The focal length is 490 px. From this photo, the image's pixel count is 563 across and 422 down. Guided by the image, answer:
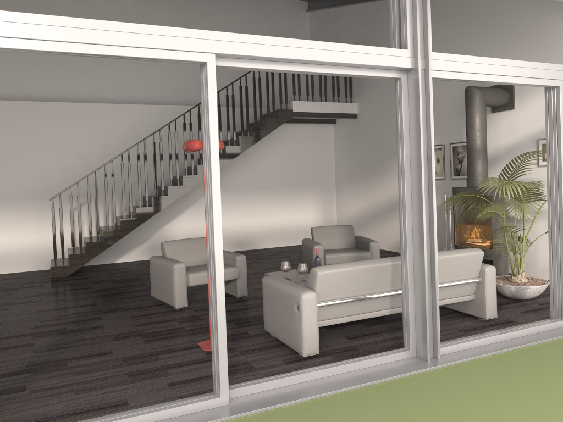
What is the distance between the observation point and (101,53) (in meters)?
2.75

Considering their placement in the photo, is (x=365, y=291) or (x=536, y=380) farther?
(x=365, y=291)

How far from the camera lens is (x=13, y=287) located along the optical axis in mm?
7184

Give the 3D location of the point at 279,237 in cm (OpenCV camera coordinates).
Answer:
(-5, 99, 1058)

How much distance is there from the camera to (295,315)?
390 centimetres

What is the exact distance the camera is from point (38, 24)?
8.56ft

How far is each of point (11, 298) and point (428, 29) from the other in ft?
20.0

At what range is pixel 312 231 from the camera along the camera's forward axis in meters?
7.31

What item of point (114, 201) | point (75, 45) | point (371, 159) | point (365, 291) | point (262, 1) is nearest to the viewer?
point (75, 45)

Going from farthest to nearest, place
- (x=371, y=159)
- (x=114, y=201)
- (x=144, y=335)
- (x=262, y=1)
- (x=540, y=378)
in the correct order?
1. (x=262, y=1)
2. (x=371, y=159)
3. (x=114, y=201)
4. (x=144, y=335)
5. (x=540, y=378)

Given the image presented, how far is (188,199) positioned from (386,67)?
680cm

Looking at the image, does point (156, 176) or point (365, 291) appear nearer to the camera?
point (365, 291)

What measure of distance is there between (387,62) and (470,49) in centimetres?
452

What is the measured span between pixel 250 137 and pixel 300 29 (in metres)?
4.09

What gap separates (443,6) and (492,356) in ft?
19.6

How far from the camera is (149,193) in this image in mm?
9447

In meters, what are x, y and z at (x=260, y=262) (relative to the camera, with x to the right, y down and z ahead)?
(-0.37, 1.24, 8.63)

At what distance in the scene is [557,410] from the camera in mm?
2872

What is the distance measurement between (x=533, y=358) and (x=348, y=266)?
1.54m

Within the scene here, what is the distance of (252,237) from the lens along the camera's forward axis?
1033 centimetres

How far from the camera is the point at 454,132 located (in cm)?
774

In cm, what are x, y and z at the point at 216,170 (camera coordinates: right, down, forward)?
(-40, -14, 303)

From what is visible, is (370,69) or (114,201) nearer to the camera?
(370,69)
